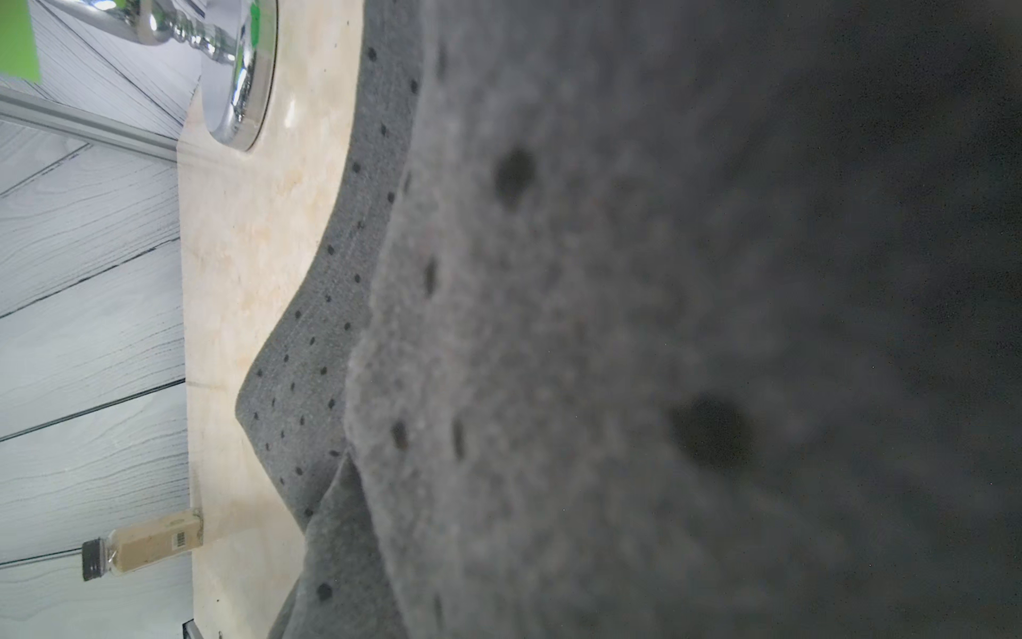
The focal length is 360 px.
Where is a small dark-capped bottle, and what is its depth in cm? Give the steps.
Pixel: (144, 547)
Endpoints: (136, 525), (147, 565)
Span in pixels = √((147 - 136)² + (565 - 525)²) = 41 px
Real span ≈ 4.7 cm
Distance = focal length × real span / span in pixels = 360 × 4.7 / 41 = 41.3 cm
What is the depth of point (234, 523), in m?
0.38
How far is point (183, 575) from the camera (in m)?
0.55
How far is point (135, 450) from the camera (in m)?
0.52
